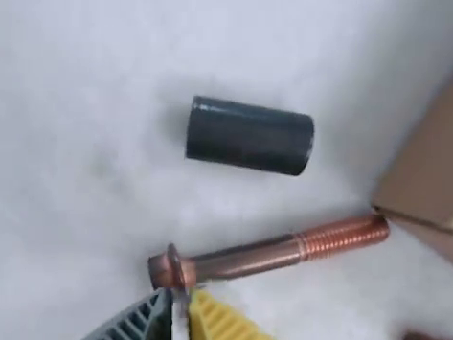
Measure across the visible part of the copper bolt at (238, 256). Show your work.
Real span ≈ 7.6 cm
Endpoints: (149, 270), (389, 233)
Apparent span = √((389 - 149)² + (270 - 233)²) = 243 px
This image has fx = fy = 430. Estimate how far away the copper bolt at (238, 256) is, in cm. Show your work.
Depth = focal length × real span / apparent span = 430 × 7.6 / 243 = 13.4 cm
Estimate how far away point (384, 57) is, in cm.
13.2
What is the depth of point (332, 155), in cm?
13.7
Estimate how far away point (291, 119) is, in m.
0.119
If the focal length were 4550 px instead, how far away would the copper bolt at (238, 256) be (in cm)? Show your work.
Depth = focal length × real span / apparent span = 4550 × 7.6 / 243 = 142.3 cm
